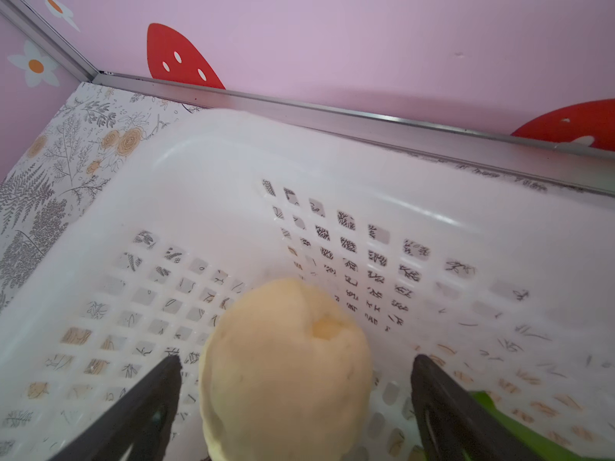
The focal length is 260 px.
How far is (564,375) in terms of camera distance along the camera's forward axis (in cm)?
7.4

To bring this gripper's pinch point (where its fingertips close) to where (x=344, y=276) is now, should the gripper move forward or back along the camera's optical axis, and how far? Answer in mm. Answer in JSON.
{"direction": "forward", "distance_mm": 21}

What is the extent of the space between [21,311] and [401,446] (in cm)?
16.4

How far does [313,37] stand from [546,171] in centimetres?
17.7

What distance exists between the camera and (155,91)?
1.141ft

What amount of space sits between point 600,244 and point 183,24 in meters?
0.329

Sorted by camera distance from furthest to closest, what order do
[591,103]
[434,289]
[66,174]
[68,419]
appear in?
[66,174] → [591,103] → [68,419] → [434,289]

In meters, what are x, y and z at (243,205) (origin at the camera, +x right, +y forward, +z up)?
(-0.028, 0.113, 0.010)

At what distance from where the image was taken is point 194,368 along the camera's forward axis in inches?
5.52

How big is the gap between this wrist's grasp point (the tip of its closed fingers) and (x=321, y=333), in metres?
0.016

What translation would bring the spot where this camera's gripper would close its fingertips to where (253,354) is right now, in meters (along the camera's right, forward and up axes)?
(-0.014, -0.005, 0.008)

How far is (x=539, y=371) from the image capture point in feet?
0.262

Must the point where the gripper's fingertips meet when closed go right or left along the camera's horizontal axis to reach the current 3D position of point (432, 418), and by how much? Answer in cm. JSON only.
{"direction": "right", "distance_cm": 4.5}

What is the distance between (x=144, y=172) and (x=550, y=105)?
0.712 ft

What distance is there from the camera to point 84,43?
386 millimetres

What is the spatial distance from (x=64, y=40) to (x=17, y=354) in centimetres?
55.2

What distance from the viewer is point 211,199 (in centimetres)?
10.9

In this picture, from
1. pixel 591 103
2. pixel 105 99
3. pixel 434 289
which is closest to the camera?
pixel 434 289

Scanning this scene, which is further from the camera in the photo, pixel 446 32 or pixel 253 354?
pixel 446 32

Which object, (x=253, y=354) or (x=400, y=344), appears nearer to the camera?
(x=253, y=354)

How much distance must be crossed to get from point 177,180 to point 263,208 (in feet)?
0.117

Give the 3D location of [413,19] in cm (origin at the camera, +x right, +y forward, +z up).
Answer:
(6.1, 15.0, 11.5)

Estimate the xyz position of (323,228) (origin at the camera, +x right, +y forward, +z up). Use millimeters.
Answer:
(5, 94, 1)

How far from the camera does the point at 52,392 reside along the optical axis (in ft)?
0.314

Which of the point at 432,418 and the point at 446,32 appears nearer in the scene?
the point at 432,418

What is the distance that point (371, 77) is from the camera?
19.5 centimetres

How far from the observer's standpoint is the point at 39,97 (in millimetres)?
419
